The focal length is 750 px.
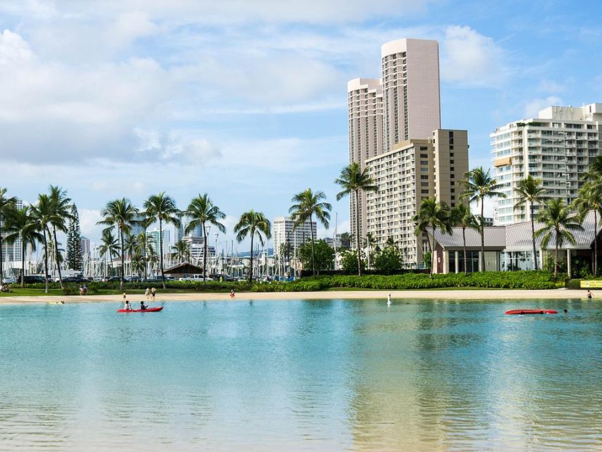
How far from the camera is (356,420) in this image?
19.0 m

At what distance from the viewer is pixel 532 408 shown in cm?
2082

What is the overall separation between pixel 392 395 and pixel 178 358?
12841mm

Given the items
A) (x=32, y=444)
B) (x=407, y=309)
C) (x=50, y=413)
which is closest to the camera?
(x=32, y=444)

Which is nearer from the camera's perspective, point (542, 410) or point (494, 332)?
point (542, 410)

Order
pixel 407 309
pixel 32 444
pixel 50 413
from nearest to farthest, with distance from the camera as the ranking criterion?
1. pixel 32 444
2. pixel 50 413
3. pixel 407 309

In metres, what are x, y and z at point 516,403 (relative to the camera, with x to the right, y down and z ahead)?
(5.97, 4.94, 21.58)

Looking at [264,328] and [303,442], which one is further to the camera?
[264,328]

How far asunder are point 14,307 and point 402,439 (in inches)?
2435

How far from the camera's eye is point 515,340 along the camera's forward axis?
39623 millimetres

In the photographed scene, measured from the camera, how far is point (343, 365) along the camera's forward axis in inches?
1179

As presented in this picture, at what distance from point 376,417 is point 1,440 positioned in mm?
9061

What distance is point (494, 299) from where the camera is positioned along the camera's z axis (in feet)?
252

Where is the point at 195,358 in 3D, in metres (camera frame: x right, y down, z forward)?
(-4.60, 5.76, 32.61)

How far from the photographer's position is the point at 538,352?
34217 millimetres

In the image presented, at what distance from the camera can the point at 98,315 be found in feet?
203

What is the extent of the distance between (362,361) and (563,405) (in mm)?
10999

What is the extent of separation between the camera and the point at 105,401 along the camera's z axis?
2181cm

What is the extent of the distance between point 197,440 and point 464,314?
44.4 metres

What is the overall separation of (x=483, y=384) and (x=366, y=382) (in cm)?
378

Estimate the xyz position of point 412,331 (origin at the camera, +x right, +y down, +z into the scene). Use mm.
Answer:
(6451, 6153, 44628)

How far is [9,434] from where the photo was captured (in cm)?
1727

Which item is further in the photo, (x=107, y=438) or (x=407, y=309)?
(x=407, y=309)
